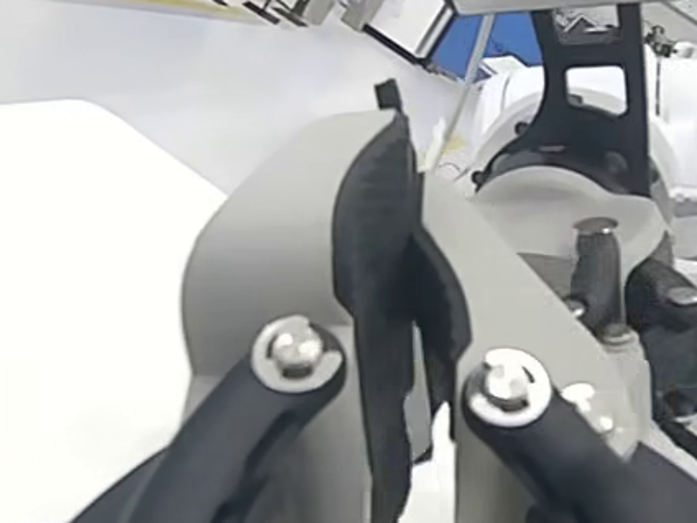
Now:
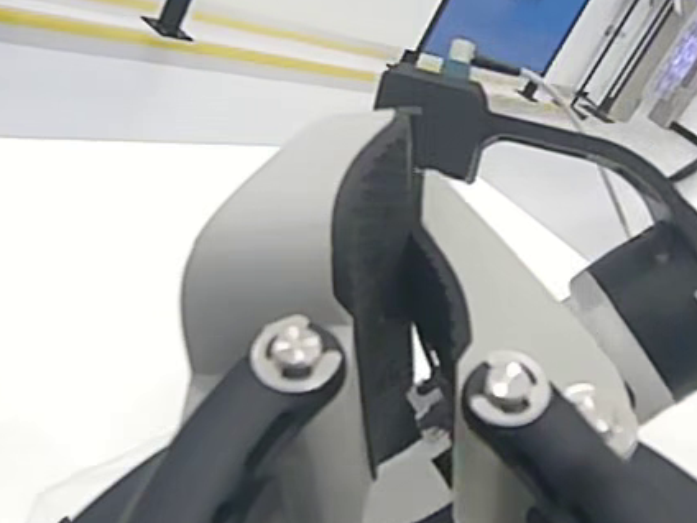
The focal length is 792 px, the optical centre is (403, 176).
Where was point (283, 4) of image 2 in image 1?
out of view
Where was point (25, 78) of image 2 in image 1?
out of view
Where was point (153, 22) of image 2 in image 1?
out of view
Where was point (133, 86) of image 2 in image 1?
out of view
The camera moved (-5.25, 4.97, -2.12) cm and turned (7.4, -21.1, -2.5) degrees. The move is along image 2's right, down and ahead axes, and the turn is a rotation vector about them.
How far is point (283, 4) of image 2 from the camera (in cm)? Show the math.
Match in image 1: out of view, so can't triangulate
Estimated depth ~ 293.9 cm
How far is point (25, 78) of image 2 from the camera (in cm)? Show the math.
Match in image 1: out of view, so can't triangulate
Estimated depth ~ 189.0 cm
